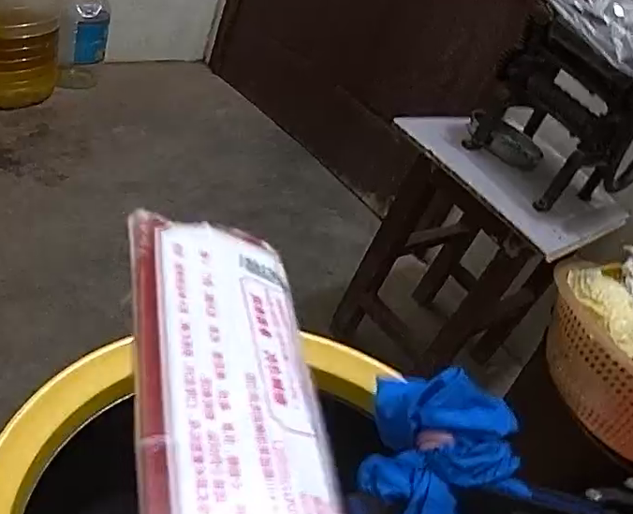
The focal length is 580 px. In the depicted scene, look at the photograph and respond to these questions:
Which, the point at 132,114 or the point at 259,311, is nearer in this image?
the point at 259,311

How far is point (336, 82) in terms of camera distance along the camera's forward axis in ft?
4.970

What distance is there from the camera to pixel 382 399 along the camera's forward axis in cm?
21.8

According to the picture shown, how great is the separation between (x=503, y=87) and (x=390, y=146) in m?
0.632

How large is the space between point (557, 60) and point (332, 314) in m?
0.629

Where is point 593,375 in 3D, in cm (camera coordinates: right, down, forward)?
(36.6, 13.9, 68.3)

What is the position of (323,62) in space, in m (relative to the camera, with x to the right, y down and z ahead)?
(0.028, -0.544, 1.539)

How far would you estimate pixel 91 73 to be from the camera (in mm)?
1577

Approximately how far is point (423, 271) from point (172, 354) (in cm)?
126.2

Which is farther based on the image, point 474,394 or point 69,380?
point 69,380

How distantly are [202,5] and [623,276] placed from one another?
5.156ft

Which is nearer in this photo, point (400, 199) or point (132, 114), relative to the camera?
point (400, 199)

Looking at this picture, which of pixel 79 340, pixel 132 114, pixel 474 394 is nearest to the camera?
pixel 474 394

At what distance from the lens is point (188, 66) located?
6.162 ft

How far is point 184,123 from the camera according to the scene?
154.5cm

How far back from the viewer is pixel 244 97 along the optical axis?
1.814 m

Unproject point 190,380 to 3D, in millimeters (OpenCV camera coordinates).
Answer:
(-22, 21, 97)

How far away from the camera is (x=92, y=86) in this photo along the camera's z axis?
61.55 inches

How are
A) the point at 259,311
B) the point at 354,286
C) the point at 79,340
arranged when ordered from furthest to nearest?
the point at 354,286 → the point at 79,340 → the point at 259,311

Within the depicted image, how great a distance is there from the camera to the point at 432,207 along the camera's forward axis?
44.22 inches

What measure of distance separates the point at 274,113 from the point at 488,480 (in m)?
1.627

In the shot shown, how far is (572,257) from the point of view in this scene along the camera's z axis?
2.672ft

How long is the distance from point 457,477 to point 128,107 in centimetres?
152.6
